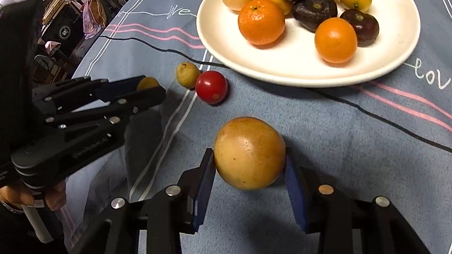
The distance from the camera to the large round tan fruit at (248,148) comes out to 4.0 inches.
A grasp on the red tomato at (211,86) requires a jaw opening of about 1.2 inches.
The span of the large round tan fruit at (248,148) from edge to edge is 1.6 inches.
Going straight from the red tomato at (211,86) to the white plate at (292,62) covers 3.0 inches.
